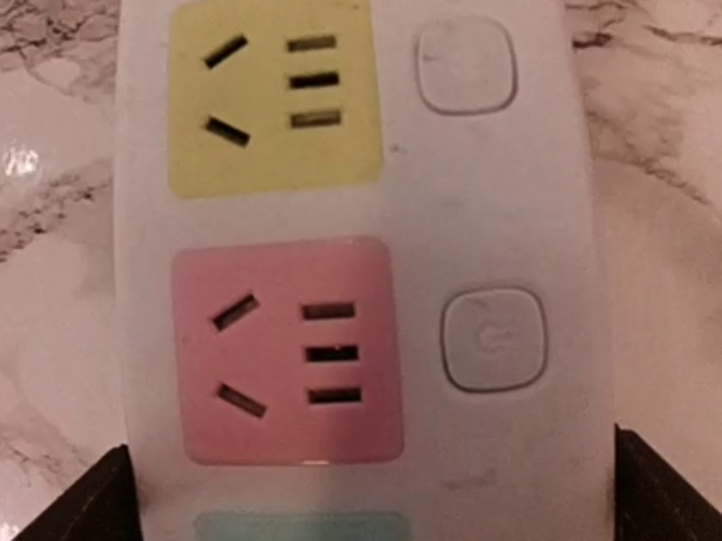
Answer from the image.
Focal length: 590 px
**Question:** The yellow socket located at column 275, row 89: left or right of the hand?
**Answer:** Left.

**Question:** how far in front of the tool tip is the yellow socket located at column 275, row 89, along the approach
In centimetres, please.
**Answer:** ~2.5 cm.

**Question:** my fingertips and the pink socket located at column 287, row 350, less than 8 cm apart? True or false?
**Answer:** True.

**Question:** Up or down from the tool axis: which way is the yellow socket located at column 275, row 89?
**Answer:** Up.

